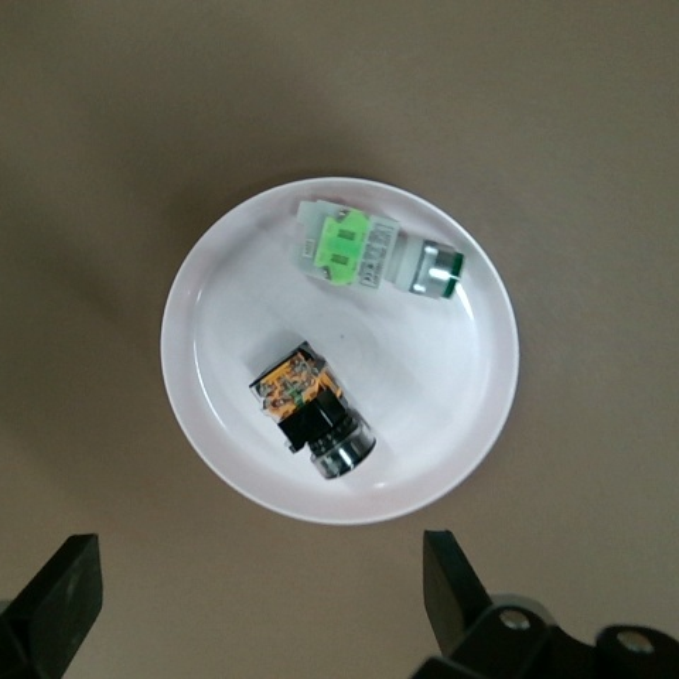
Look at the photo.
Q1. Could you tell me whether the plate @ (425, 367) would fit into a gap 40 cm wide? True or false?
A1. True.

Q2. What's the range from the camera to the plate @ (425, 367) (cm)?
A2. 29 cm.

